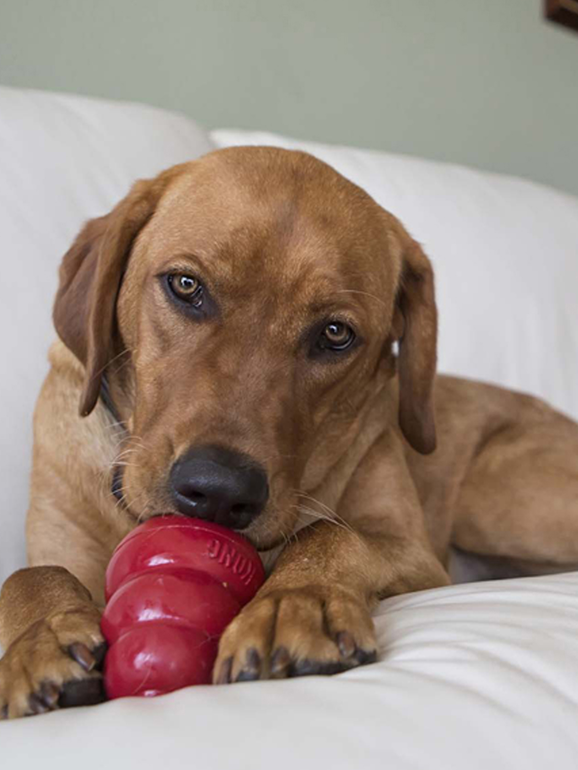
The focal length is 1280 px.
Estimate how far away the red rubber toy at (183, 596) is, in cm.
47.7
